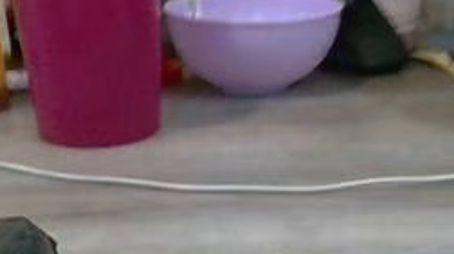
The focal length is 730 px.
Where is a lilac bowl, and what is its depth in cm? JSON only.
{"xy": [267, 49], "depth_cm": 52.8}
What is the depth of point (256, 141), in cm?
48.1
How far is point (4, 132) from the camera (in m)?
0.504
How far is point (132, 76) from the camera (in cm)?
46.3
